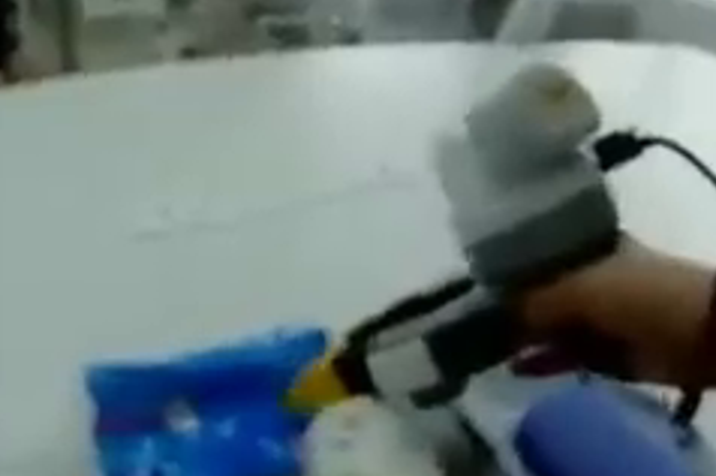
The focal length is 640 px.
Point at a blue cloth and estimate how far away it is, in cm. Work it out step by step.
Position in the image: (194, 429)
Endpoints: (98, 445), (291, 409)
Apparent size = √((291 - 98)² + (445 - 409)²) = 196 px
Real size ≈ 9.8 cm
Distance = focal length × real size / apparent size = 640 × 9.8 / 196 = 32.0 cm
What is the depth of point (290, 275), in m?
0.462
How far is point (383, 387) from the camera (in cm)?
27.9
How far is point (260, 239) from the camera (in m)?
0.508
